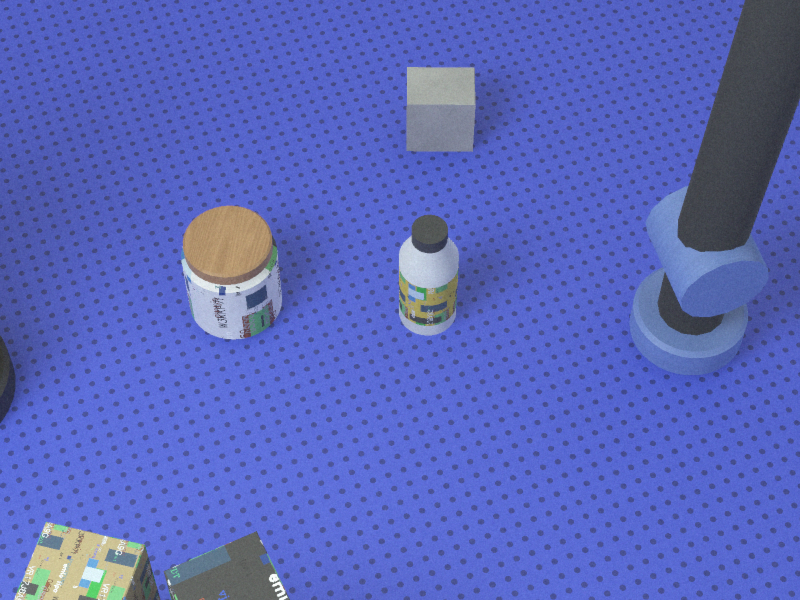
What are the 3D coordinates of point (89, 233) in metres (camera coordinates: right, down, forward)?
(-0.281, -0.060, 1.490)

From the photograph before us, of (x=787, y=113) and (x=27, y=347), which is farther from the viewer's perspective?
(x=27, y=347)

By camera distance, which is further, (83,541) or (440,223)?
(440,223)

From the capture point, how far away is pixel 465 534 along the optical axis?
4.334 ft

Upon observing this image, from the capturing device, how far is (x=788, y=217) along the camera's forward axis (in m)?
1.502

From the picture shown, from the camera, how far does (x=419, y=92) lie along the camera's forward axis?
1497 mm

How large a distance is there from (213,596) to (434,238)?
0.394 metres

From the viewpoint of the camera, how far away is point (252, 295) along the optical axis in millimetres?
1374

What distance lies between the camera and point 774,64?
1.119 m

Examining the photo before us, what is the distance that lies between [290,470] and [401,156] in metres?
0.345

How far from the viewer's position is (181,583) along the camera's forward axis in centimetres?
107.0

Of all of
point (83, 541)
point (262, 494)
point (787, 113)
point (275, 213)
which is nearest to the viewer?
point (83, 541)

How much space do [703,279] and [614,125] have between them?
0.312 meters

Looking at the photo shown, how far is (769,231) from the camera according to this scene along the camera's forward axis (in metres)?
1.493

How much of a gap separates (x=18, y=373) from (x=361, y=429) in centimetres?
29.8

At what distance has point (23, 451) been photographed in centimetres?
136.3

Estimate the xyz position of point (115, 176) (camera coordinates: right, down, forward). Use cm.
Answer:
(-26.4, -11.4, 152.8)

